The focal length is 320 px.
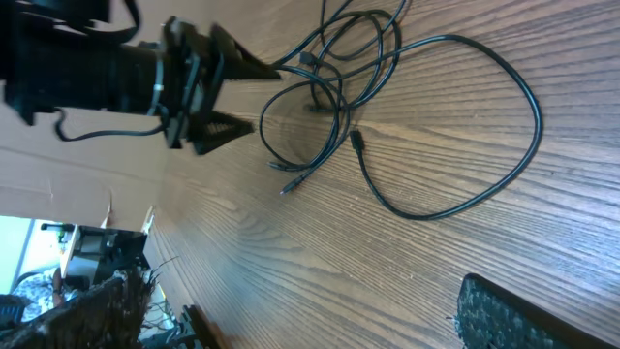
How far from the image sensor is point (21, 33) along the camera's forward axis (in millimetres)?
205

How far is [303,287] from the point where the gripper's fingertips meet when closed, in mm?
294

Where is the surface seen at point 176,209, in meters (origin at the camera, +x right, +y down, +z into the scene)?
(-0.314, 0.089, 0.753)

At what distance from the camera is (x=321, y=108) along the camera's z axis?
41.6cm

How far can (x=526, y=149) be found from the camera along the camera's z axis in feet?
0.747

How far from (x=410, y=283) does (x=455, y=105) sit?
16.1cm

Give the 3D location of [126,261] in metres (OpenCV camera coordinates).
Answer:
(-1.843, 0.899, 3.177)

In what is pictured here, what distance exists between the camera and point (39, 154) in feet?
2.347

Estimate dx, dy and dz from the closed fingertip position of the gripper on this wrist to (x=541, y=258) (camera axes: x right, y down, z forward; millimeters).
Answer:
(156, 22, 113)

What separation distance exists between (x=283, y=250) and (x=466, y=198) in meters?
0.241

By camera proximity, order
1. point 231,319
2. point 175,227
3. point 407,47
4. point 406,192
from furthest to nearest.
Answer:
point 175,227, point 231,319, point 407,47, point 406,192

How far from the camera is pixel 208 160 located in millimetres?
668

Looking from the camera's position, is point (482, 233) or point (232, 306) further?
point (232, 306)

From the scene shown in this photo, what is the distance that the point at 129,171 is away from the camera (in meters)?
0.835

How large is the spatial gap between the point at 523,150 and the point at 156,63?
0.292 metres

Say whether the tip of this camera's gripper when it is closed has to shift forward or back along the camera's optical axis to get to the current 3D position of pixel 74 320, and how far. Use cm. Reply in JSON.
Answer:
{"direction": "back", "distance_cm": 3.1}

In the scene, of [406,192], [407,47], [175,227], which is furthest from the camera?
[175,227]

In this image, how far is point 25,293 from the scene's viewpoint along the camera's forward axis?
2737 mm

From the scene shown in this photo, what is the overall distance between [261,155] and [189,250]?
0.935ft

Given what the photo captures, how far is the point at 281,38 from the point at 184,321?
0.516m

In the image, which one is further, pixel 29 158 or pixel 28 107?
pixel 29 158

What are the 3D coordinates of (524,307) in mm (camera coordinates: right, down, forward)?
(49, 30, 70)

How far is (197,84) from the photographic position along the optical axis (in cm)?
26.6

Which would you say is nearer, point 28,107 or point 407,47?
point 28,107

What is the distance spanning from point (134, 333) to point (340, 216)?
0.280 metres

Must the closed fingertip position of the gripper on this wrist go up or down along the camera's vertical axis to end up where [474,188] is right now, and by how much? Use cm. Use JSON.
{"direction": "up", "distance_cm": 2.2}

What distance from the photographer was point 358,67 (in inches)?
15.00
